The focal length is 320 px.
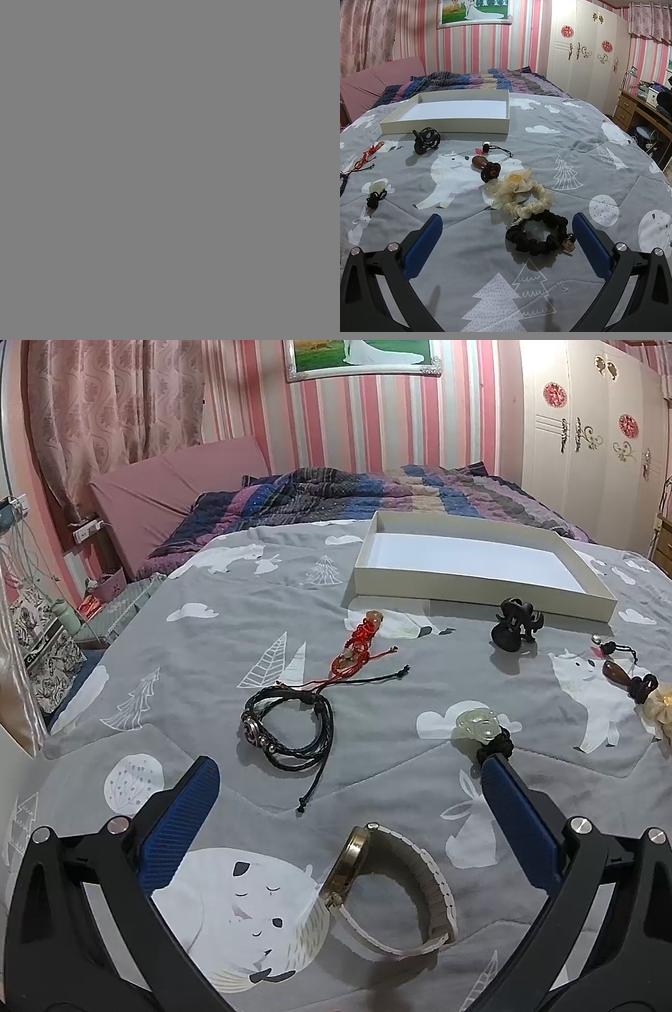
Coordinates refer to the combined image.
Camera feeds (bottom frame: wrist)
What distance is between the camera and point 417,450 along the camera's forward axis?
89.73 inches

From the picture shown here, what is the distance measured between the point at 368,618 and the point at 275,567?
0.635ft

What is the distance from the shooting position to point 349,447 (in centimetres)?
236.4

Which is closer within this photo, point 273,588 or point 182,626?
point 182,626

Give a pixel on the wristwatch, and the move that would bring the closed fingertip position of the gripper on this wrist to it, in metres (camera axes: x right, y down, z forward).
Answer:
(390, 893), offset (0.023, 0.086, 0.011)

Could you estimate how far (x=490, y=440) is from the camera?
6.691 ft

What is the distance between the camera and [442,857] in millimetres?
153

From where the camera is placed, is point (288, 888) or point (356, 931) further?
point (288, 888)

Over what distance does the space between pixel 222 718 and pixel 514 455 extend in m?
2.808

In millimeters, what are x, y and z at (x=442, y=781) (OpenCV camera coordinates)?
(68, 68, 189)

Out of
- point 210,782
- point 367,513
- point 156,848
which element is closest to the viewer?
point 156,848

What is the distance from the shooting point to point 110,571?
1214mm

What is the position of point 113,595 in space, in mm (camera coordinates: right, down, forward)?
(-1027, -367, 1178)

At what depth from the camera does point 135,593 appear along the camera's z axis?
3.840ft

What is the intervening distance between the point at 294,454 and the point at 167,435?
4.669 feet

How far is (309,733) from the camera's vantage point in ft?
0.744

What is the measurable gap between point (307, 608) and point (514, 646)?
0.218 metres

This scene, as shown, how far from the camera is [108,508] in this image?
1.052m
